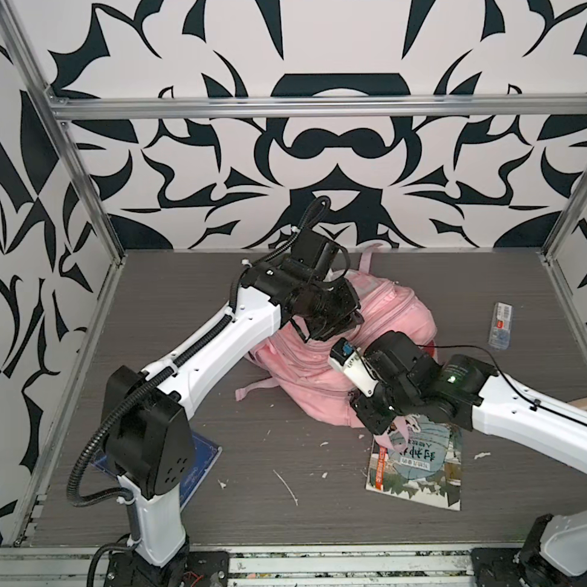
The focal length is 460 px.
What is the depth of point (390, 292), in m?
0.849
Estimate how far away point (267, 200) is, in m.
1.167
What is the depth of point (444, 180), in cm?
113.6
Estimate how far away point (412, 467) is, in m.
0.872
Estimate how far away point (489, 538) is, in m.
0.797
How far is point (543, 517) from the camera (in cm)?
69.3
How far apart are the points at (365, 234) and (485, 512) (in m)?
0.725
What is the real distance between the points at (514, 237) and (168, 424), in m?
1.097
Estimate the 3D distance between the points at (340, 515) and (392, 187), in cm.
75.8
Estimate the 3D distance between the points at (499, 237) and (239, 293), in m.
0.930
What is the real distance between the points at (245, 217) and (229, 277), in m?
0.640
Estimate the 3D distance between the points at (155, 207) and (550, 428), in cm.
102.3
